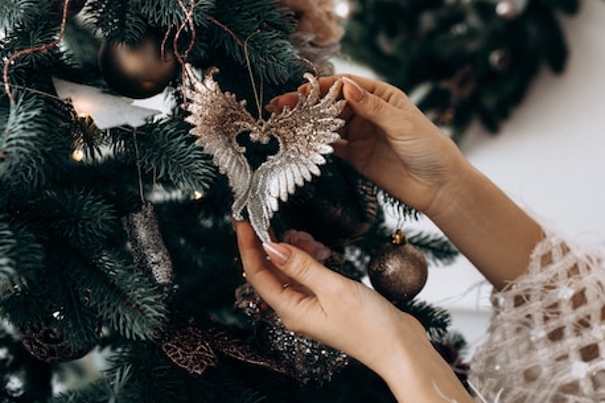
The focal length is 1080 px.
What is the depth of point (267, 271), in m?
0.873
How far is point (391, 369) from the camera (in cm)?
84.3
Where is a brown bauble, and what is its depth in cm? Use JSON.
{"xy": [138, 68], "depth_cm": 82.9}
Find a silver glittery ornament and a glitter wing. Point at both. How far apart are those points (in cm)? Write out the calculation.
Silver glittery ornament: at (283, 126), depth ≈ 83.1 cm
Glitter wing: at (295, 151), depth ≈ 83.0 cm
Difference in the image plane ≈ 2.2 cm
Depth difference = 83.1 − 83.0 = 0.1 cm
Straight-line distance = √(difference in the image plane² + depth difference²) = √(2.2² + 0.1²) = 2.2 cm
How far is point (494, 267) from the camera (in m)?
1.046
